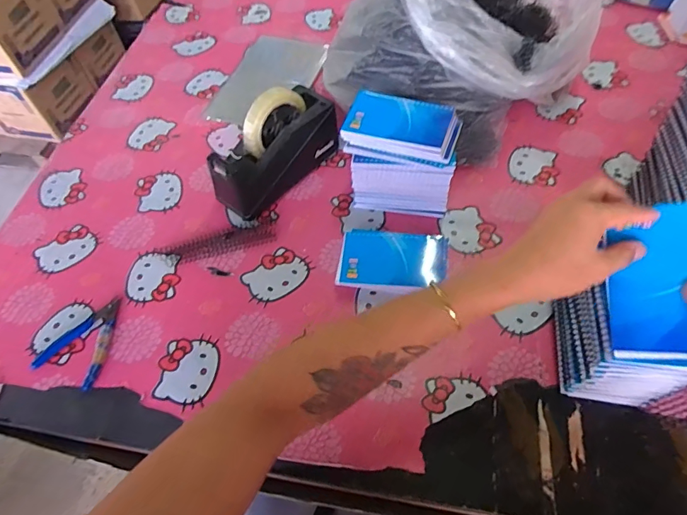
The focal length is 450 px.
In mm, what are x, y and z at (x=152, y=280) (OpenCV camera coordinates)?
(-268, 33, 636)

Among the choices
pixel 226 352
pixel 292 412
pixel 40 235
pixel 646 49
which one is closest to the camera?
pixel 292 412

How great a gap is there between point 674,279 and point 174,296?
570 millimetres

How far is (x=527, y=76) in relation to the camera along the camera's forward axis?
2.130 feet

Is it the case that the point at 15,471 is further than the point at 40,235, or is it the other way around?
the point at 15,471

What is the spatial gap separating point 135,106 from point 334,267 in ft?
1.80

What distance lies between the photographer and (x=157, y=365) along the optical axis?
0.56 meters

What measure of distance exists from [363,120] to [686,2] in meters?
0.73

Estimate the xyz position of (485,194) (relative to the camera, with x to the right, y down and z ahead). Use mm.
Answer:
(214, -95, 674)

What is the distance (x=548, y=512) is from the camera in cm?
44.4

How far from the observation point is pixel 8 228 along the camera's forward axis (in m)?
0.71

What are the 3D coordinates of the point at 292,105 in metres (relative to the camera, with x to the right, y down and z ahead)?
(-0.075, -0.222, 0.664)

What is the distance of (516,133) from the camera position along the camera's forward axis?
747 millimetres

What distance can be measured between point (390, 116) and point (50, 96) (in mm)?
2060

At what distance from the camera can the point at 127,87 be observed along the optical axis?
0.89m

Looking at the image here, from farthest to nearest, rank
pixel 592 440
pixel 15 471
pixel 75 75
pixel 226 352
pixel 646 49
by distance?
pixel 75 75 → pixel 15 471 → pixel 646 49 → pixel 226 352 → pixel 592 440

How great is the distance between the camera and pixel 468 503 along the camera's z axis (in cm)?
45.4

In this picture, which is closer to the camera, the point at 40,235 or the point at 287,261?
the point at 287,261

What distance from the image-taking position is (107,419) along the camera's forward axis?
1.720 feet

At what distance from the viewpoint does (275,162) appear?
2.144 feet

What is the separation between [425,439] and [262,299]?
0.882ft

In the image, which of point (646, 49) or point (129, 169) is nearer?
point (129, 169)

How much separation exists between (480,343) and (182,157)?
569 mm
